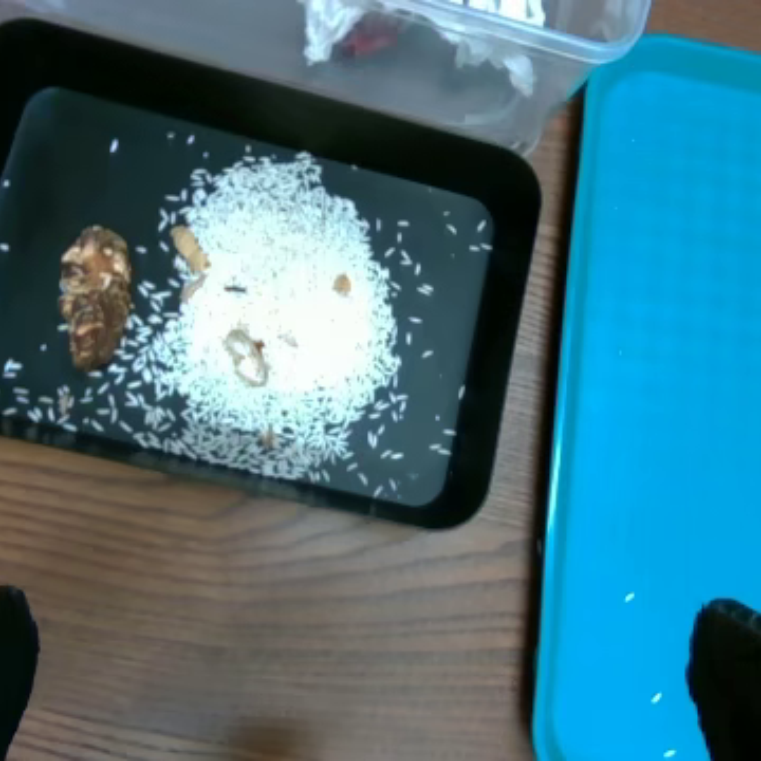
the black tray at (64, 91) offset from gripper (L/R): left: 6.0 in
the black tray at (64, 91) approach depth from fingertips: 11.9 in
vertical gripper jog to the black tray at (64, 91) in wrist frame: up: 2.1 in
